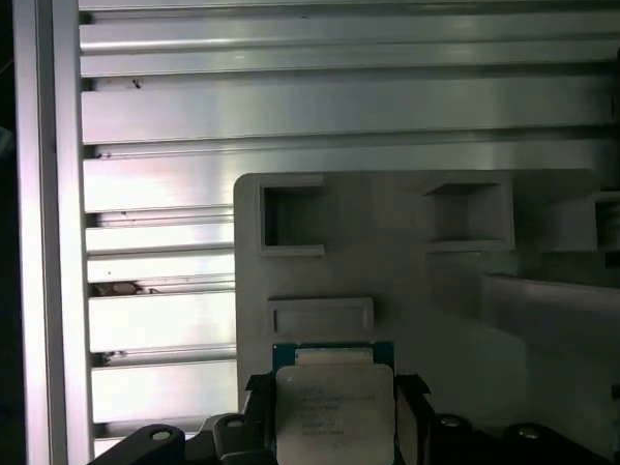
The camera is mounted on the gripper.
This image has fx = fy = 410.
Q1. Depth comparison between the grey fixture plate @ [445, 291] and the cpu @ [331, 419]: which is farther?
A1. I'd go with the grey fixture plate.

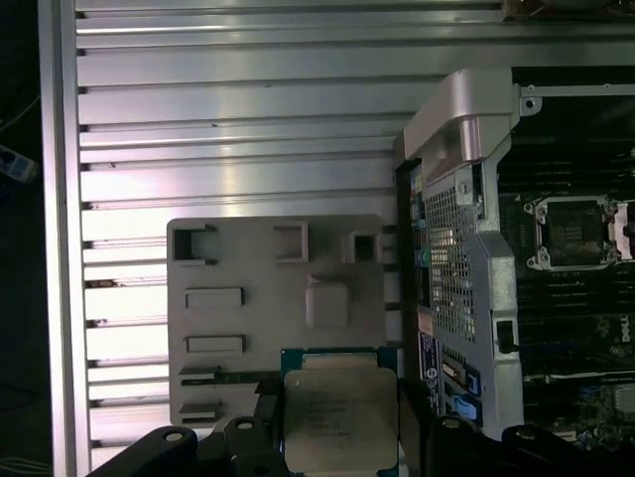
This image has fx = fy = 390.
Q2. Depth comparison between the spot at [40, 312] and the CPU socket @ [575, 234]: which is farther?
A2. I'd go with the spot at [40, 312].

